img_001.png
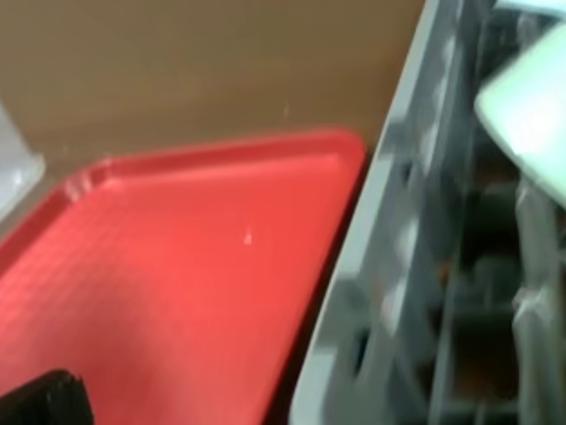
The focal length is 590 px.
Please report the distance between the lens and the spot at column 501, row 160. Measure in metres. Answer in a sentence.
The spot at column 501, row 160 sits about 0.363m away.
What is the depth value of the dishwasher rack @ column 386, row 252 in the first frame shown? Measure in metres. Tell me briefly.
Maybe 0.211m.
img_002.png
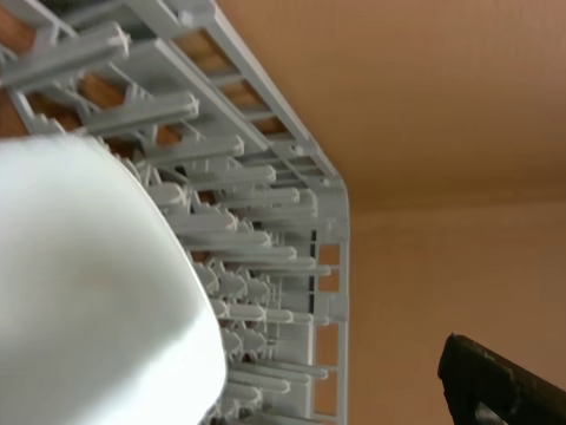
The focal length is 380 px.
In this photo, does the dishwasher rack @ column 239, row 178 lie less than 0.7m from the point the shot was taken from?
yes
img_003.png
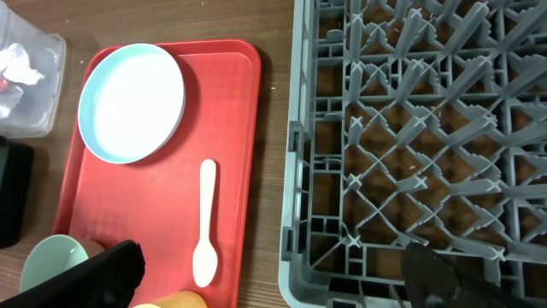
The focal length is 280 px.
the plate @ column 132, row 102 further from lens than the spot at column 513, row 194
yes
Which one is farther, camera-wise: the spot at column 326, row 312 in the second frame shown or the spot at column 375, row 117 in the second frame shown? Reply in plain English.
The spot at column 326, row 312 in the second frame shown.
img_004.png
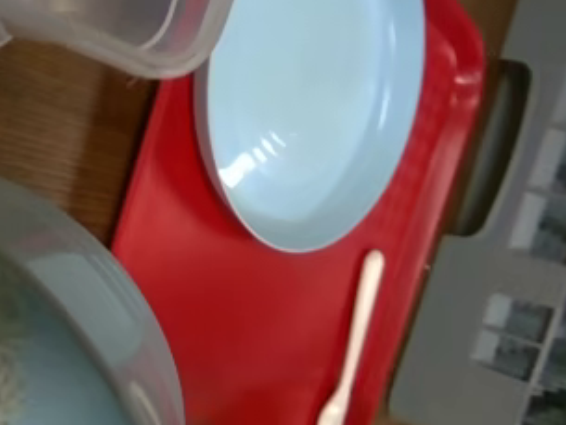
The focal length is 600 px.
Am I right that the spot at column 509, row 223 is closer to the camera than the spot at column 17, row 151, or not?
no
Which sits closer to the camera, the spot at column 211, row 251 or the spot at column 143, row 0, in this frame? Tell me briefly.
Going with the spot at column 143, row 0.
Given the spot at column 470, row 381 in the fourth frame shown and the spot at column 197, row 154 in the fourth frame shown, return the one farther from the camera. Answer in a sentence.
The more distant is the spot at column 470, row 381 in the fourth frame shown.
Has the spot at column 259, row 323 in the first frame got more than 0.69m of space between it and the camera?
no
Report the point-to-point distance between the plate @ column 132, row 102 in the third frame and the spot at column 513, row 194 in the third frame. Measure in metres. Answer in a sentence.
I get 0.491m.
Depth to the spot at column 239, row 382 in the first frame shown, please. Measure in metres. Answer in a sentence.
The spot at column 239, row 382 in the first frame shown sits about 0.307m away.
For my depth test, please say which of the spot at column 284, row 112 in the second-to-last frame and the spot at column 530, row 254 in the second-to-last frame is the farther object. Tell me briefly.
The spot at column 284, row 112 in the second-to-last frame.
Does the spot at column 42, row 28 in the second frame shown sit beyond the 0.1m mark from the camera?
yes
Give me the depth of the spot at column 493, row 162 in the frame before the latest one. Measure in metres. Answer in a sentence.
The depth is 0.279m.
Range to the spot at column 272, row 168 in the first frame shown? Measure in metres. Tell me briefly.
Around 0.465m.
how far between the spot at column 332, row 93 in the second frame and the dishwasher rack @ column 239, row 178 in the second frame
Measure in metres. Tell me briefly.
Roughly 0.100m in a straight line.
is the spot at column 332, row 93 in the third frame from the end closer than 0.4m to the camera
yes
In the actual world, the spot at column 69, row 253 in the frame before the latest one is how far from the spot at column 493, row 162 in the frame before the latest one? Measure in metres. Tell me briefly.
Around 0.539m, point to point.
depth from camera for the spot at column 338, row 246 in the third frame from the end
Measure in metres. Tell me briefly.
Approximately 0.475m.
